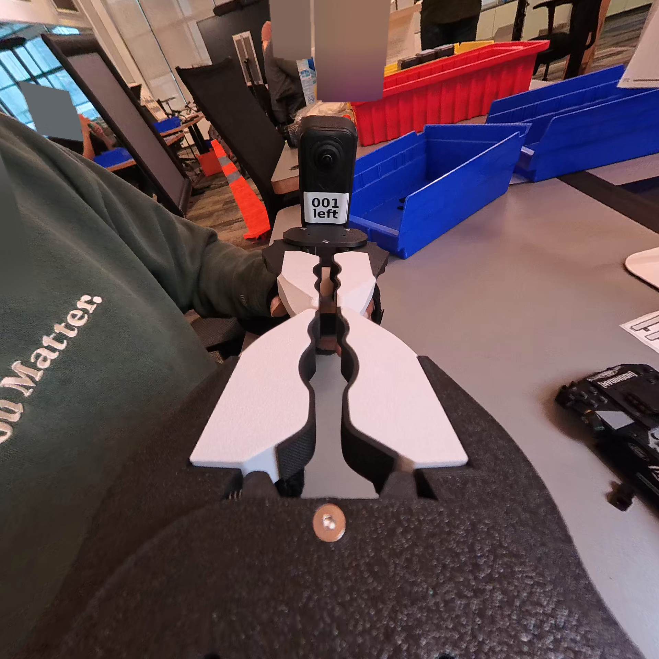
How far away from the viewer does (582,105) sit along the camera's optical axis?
0.579 meters

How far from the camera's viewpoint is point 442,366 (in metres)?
0.293

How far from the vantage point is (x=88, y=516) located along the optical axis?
0.171 m

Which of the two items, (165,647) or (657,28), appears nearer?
(165,647)

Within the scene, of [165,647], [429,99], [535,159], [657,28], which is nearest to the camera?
[165,647]

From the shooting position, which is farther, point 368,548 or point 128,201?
point 128,201

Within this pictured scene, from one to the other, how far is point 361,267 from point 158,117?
5.095 m

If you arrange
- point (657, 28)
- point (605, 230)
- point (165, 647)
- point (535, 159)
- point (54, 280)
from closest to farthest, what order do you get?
point (165, 647), point (54, 280), point (657, 28), point (605, 230), point (535, 159)

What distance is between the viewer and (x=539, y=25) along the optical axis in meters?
3.692

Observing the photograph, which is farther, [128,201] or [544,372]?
[128,201]

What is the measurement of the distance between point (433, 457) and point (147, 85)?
7199 mm

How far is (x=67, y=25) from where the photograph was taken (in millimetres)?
4431

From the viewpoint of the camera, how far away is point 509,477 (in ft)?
0.198

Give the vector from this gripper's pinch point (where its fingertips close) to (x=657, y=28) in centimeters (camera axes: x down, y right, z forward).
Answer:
(-25.0, 28.2, 9.3)

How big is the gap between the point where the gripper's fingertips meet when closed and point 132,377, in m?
0.181

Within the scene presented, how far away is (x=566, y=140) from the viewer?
457 mm

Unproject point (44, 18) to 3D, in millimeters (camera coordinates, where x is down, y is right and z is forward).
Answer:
(-4652, -4262, 4129)

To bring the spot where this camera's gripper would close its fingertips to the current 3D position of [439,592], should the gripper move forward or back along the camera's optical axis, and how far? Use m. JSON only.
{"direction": "back", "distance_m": 0.103}

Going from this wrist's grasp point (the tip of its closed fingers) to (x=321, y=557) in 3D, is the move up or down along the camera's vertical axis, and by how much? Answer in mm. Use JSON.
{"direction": "down", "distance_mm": 45}

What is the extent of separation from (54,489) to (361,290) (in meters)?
0.216

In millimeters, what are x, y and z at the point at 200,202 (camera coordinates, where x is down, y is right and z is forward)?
(-1674, -1706, 3650)

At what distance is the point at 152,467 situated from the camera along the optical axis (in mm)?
62

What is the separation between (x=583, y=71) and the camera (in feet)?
9.448

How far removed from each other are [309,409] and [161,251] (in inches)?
14.08

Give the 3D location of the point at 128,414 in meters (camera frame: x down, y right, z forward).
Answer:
(0.065, -0.153, 0.211)

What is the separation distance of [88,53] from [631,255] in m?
0.972

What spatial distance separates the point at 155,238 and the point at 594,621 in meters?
0.422
